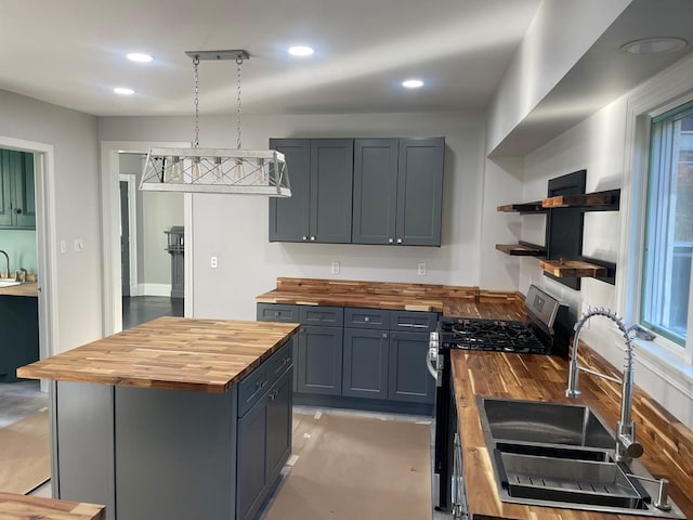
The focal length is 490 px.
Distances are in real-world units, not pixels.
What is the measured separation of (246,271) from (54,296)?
5.40ft

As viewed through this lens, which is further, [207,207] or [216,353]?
[207,207]

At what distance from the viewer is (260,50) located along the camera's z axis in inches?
106

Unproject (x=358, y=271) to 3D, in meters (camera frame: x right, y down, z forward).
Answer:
(0.11, 0.10, 4.47)

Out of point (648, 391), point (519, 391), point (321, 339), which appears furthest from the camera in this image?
point (321, 339)

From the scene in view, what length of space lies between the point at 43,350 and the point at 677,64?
4.79m

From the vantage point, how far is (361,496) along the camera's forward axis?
9.23 feet

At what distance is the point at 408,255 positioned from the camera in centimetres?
437

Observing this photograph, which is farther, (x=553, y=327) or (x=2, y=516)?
(x=553, y=327)

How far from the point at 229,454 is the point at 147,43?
212cm

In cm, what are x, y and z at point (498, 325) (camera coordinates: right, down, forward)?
(97, 42, 314)

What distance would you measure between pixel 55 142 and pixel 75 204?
560mm

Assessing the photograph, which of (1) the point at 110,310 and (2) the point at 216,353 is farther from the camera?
(1) the point at 110,310

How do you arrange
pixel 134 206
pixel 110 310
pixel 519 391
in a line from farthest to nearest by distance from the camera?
pixel 134 206 → pixel 110 310 → pixel 519 391

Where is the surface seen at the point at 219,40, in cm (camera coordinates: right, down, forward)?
(-66, -113, 255)

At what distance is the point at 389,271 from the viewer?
4.41 m

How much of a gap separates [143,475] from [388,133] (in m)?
3.23

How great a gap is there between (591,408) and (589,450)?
0.33m

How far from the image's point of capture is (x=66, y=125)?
14.4 ft

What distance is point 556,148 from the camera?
9.98ft

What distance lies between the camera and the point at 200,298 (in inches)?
187

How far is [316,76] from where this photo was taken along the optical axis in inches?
125

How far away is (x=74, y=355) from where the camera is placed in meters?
2.31
